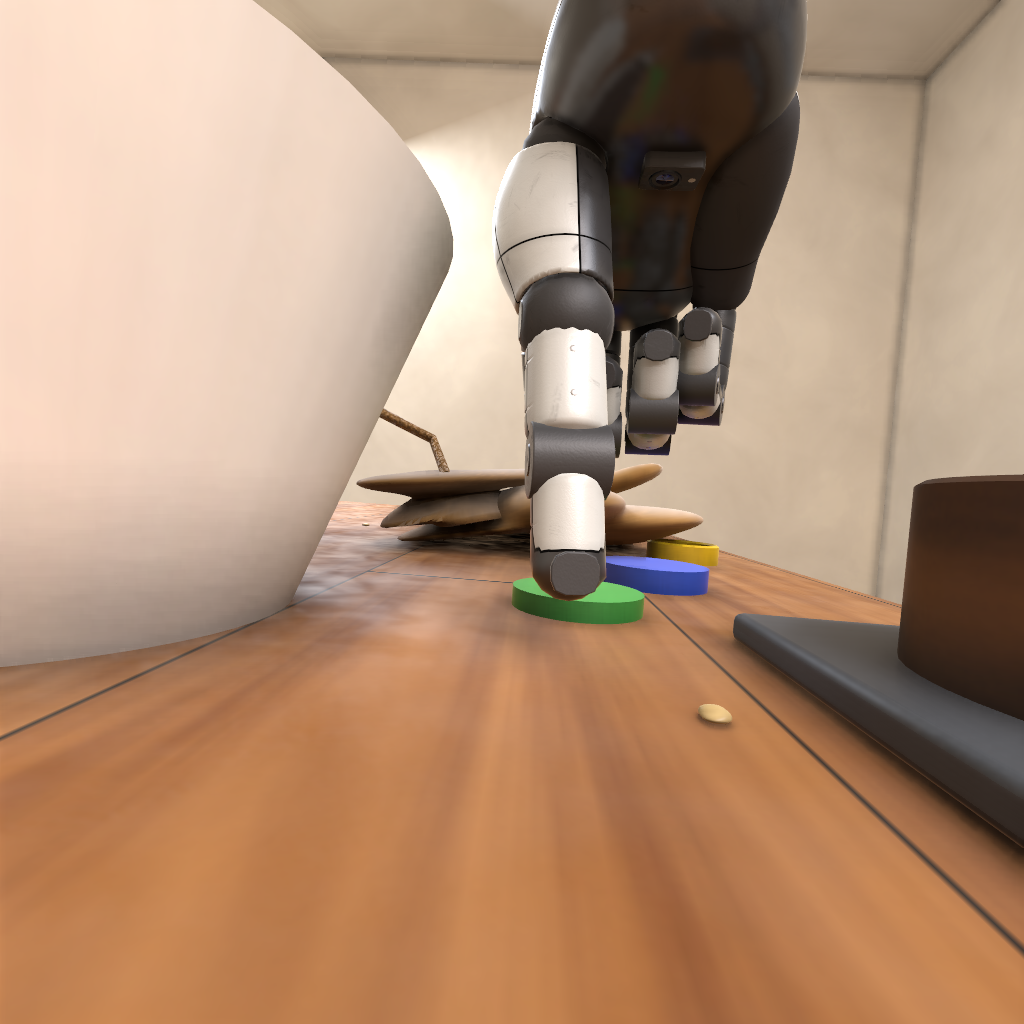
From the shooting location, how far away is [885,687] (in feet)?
0.371

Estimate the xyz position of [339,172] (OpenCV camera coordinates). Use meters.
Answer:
(-0.039, -0.077, 0.120)

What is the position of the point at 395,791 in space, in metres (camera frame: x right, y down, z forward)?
(-0.017, 0.042, 0.079)

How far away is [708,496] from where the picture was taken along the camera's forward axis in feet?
7.162

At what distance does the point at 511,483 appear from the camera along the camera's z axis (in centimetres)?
43.2

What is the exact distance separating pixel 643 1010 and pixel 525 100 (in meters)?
2.729

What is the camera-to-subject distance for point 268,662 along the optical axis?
13.0 cm

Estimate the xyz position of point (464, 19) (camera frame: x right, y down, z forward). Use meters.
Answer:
(-0.176, -1.830, 1.971)

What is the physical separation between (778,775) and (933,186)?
277.2 cm

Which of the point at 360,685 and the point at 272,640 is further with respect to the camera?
the point at 272,640

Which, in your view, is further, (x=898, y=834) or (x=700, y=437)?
(x=700, y=437)

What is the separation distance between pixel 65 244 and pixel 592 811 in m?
0.128

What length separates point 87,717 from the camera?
3.74 inches

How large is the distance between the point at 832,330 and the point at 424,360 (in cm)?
166.2

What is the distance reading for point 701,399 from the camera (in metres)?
0.223

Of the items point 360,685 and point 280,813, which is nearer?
point 280,813

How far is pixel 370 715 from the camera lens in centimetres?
10.4

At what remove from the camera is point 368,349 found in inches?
6.11

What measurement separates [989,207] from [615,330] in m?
2.295

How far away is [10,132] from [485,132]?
257.1 cm

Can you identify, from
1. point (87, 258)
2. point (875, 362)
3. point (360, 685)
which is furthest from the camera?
point (875, 362)

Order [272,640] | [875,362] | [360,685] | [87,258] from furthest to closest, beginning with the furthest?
[875,362] > [272,640] > [360,685] > [87,258]

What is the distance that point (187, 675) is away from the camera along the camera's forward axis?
0.118 meters
